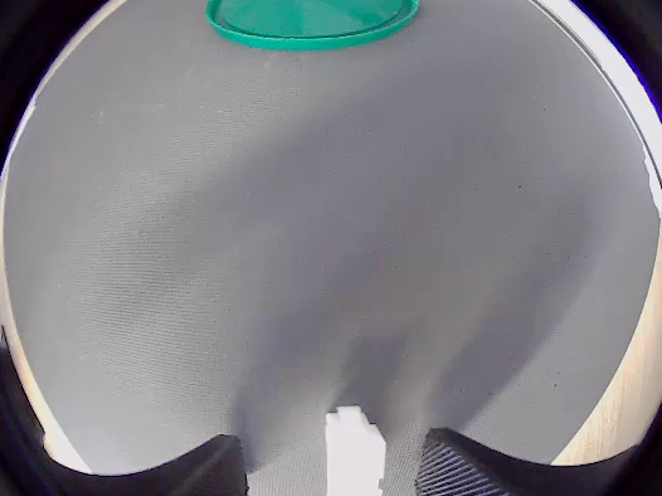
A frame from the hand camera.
camera to the spot at pixel (475, 72) distance pls
[A] 8.1 inches [B] 3.9 inches
[B] 3.9 inches

Let me know the depth of the spot at pixel (442, 252).
[A] 3.5 inches [B] 7.5 inches [C] 1.6 inches [D] 0.8 inches
[A] 3.5 inches

Is the spot at pixel (491, 409) or the spot at pixel (580, 103) the nearer one?
[A] the spot at pixel (580, 103) [B] the spot at pixel (491, 409)
[B] the spot at pixel (491, 409)

distance camera the spot at pixel (444, 272)
[A] 5.0 inches [B] 7.2 inches [C] 3.5 inches
[C] 3.5 inches

I'm wondering how far the spot at pixel (442, 252) is from the spot at pixel (491, 409).
[A] 1.0 inches [B] 2.0 inches
[B] 2.0 inches

What depth does the camera see the spot at pixel (346, 16) at?
[A] 1.7 inches [B] 3.8 inches [C] 2.5 inches
[B] 3.8 inches

Measure how far the spot at pixel (444, 272) and the spot at pixel (580, 103) are from each other.
[A] 22.9 inches [B] 10.5 inches [C] 50.0 inches [D] 4.8 inches
[D] 4.8 inches

